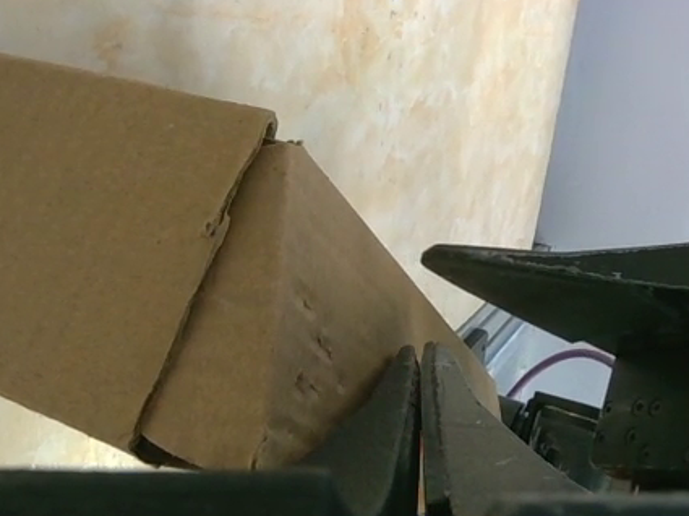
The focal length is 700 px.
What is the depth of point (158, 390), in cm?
9.3
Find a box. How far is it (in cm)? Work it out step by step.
Pixel: (55, 223)
Opposite edges: (79, 428), (225, 103)
Size in the image = sqrt((225 - 79)**2 + (428 - 103)**2) = 356 px
Physical size ~ 5.0 cm
Distance = focal length * physical size / size in the image = 700 * 5.0 / 356 = 9.8 cm
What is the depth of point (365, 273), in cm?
12.8
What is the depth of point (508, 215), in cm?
58.3
